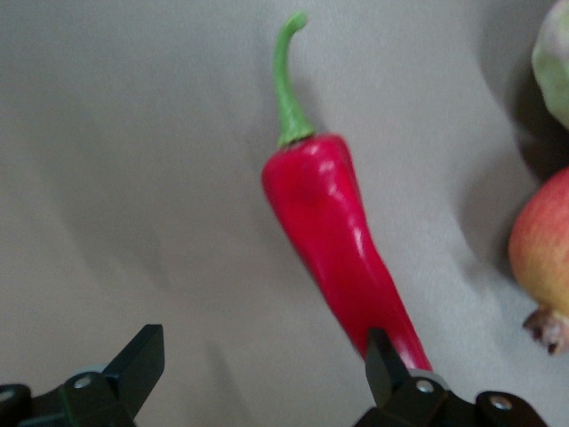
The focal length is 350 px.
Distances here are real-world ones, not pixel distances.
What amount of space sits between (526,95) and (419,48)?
0.177 feet

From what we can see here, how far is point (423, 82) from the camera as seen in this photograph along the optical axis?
0.534ft

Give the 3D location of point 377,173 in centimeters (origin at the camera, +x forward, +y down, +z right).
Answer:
(17.1, -2.2, 4.5)

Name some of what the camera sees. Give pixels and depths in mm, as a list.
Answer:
- chili (331, 227): 146 mm

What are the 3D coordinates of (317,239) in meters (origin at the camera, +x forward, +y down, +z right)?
(0.149, 0.010, 0.013)

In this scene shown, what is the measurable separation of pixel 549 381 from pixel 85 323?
0.833 feet

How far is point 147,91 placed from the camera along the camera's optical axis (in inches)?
7.10

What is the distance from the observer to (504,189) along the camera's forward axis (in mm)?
164

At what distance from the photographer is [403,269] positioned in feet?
0.575

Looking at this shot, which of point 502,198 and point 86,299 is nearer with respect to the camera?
point 502,198

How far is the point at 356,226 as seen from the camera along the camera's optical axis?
0.144 meters

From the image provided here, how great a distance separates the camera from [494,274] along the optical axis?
0.170 m

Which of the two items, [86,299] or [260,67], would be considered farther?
[86,299]

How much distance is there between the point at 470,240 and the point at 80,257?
0.212 m

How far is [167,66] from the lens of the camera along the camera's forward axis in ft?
0.582

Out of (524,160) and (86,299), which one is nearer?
(524,160)

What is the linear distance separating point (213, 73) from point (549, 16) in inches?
5.68

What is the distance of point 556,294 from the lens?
0.407 ft
